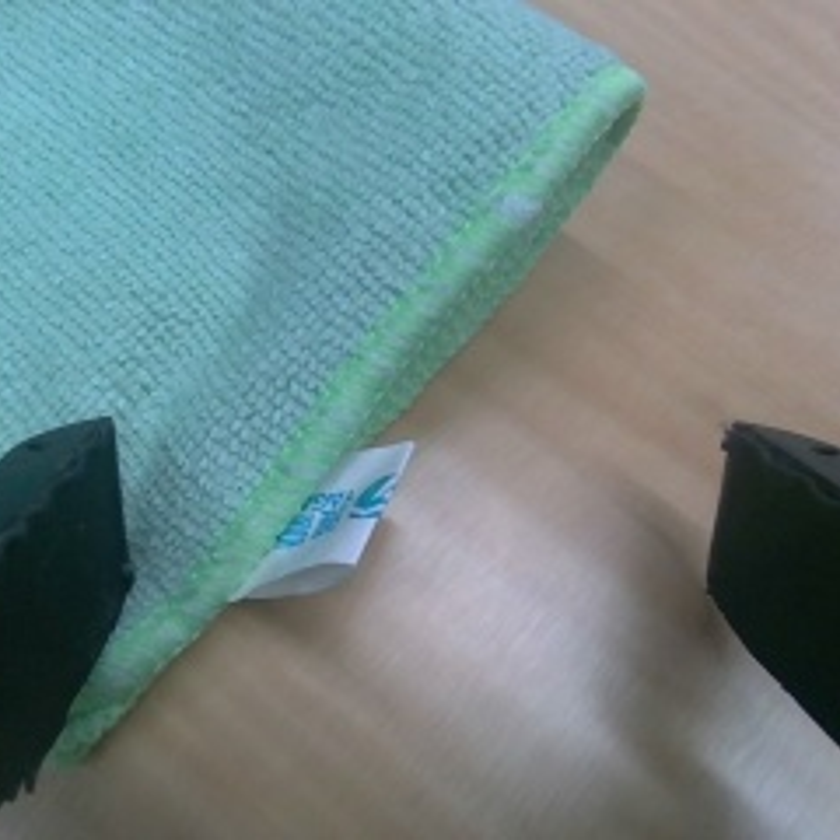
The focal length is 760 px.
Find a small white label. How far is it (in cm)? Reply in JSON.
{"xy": [330, 533], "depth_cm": 9.1}
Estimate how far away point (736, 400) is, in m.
0.12
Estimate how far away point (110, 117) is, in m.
0.11
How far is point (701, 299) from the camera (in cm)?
12.5
